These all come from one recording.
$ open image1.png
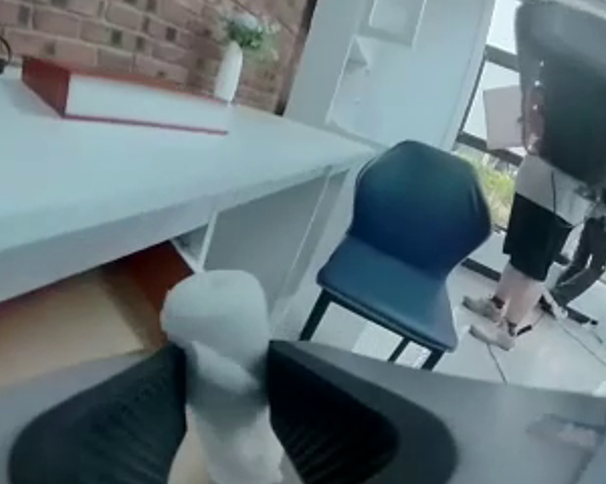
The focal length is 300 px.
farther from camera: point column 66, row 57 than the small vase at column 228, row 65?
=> no
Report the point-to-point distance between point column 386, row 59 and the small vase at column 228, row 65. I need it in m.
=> Roughly 2.112 metres in a straight line.
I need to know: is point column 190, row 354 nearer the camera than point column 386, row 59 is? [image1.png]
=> yes
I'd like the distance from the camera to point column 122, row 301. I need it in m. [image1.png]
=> It's about 0.315 metres away.
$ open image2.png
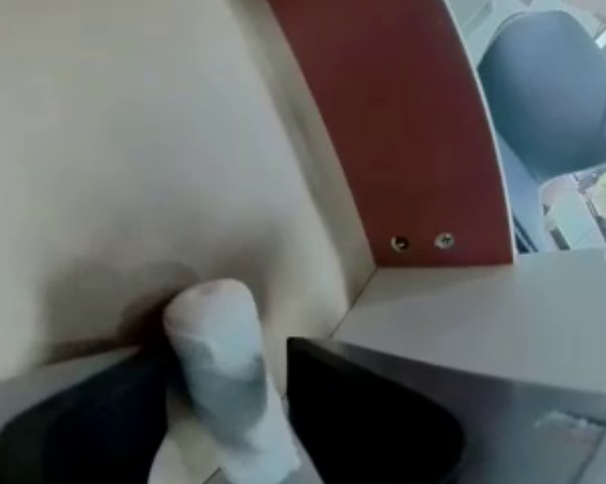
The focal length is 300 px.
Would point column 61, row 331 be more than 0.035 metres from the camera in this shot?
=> yes
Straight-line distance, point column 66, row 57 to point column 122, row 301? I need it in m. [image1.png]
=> Around 0.588 metres.
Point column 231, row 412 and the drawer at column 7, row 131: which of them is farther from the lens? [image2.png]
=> point column 231, row 412
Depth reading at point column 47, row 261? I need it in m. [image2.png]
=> Looks like 0.068 metres.
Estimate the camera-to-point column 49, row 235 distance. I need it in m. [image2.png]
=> Close to 0.069 metres.
